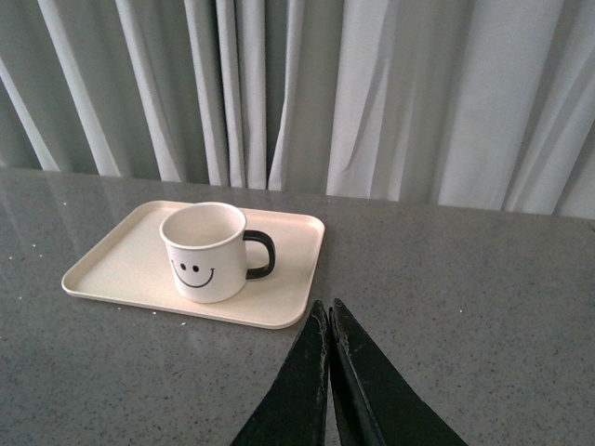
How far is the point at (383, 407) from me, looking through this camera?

The point at (383, 407) has a depth from the camera of 2.5 inches.

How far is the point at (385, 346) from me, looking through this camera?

The point at (385, 346) has a depth from the camera of 14.9 inches.

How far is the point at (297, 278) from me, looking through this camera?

The point at (297, 278) has a depth from the camera of 18.4 inches.

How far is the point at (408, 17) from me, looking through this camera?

The point at (408, 17) has a depth from the camera of 18.6 inches.

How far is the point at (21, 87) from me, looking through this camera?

The point at (21, 87) has a depth from the camera of 25.6 inches.

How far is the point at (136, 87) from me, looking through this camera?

The point at (136, 87) has a depth from the camera of 25.0 inches.

